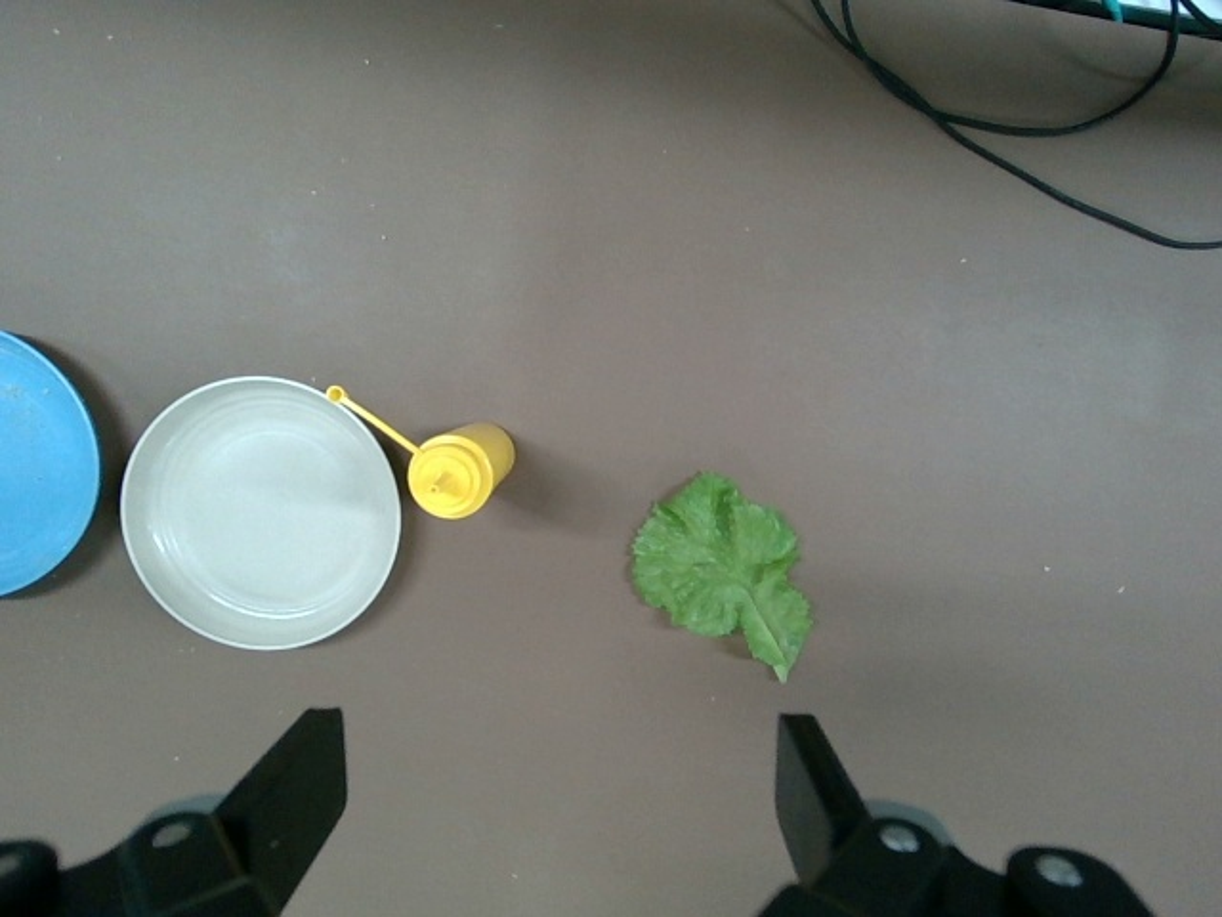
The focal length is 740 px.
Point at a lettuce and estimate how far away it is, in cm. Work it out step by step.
Pixel: (715, 554)
Opposite edges: (645, 522), (811, 609)
Apparent size = √((811 - 645)² + (609 - 522)²) = 187 px
Physical size ≈ 14.5 cm
Distance from the camera = focal length · physical size / apparent size = 740 · 14.5 / 187 = 57.4 cm
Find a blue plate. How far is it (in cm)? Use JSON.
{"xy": [48, 440], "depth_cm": 53.0}
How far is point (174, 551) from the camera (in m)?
0.534
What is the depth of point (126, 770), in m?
0.568
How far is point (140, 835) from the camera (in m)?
0.104
